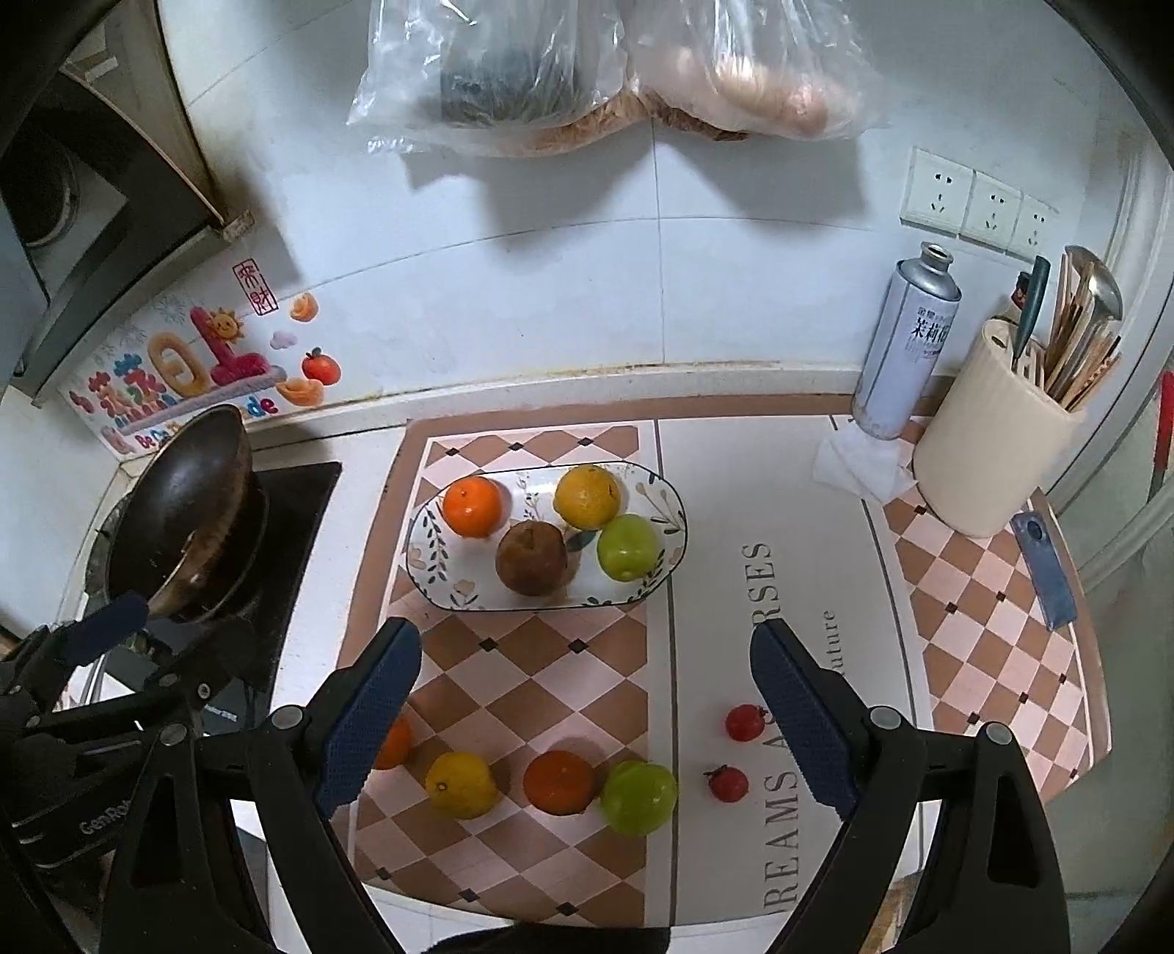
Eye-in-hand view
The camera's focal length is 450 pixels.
**Does nudging the yellow fruit near x=461, y=784 on its left side, as the camera sees it, move it closer or farther, relative to the grey spray can near x=906, y=344? Return JSON.**
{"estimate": "closer"}

**If the photo were mistakenly rotated 180 degrees and then flipped left-to-right, which side of centre would the grey spray can near x=906, y=344 be on, right or left? Return JSON.**
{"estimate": "right"}

**Suppose the yellow fruit near x=461, y=784 and the yellow citrus near x=587, y=495 were aligned directly in front of the lens, one behind the other. Which would hide the other, the yellow citrus near x=587, y=495 or the yellow fruit near x=461, y=784? Return JSON.**
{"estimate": "the yellow fruit"}

